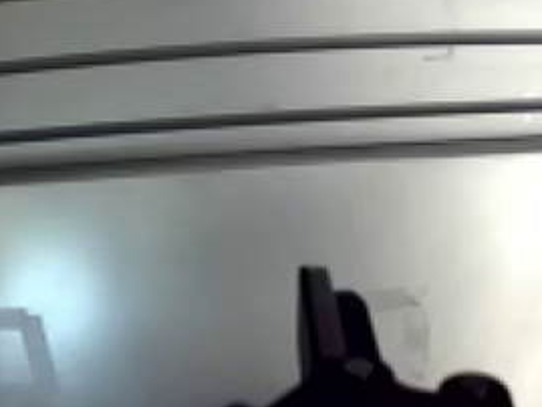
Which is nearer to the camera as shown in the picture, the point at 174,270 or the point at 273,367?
the point at 174,270

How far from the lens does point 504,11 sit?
19.27 inches

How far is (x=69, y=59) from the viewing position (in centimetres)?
49.3

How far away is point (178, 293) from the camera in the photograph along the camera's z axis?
56.7cm

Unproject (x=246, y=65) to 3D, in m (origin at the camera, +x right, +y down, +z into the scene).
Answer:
(-0.016, -0.090, 0.498)

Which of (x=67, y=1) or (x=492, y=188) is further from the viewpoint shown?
(x=492, y=188)

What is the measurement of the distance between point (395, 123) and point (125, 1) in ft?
0.653

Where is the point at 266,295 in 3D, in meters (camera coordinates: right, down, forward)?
(-0.003, 0.068, 0.571)

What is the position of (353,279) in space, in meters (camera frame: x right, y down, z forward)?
(0.061, 0.056, 0.572)

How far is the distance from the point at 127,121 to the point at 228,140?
0.228ft

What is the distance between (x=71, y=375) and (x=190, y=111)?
242 millimetres

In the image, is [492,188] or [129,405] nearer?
[492,188]

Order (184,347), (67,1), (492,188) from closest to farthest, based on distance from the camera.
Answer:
(67,1)
(492,188)
(184,347)

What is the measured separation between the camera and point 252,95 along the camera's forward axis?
20.01 inches

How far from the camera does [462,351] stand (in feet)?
1.990

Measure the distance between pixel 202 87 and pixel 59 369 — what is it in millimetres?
259

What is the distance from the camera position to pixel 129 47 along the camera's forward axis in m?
0.487

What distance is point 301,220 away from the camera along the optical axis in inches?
21.42

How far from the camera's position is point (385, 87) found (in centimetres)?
51.1

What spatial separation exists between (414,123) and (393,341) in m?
0.177

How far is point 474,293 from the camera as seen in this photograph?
58.5cm

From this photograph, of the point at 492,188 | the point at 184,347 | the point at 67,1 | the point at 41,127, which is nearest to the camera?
the point at 67,1

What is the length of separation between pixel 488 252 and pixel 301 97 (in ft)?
0.621
